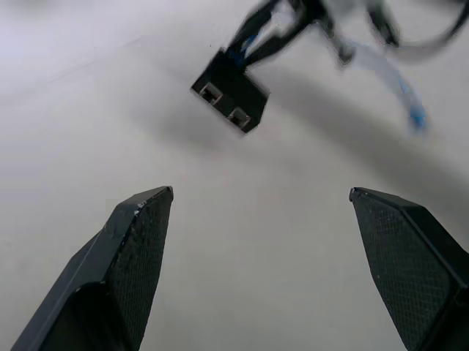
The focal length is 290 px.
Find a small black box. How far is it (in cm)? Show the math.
Location: (223, 85)
Edge pixels: (206, 69), (261, 114)
Span in the image = sqrt((261 - 206)^2 + (114 - 69)^2) = 71 px
Actual span: about 5.3 cm
Distance = focal length * actual span / span in the image = 290 * 5.3 / 71 = 21.6 cm
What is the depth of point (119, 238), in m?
0.064
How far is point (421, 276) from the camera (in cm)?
6.4
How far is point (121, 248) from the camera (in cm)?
6.2
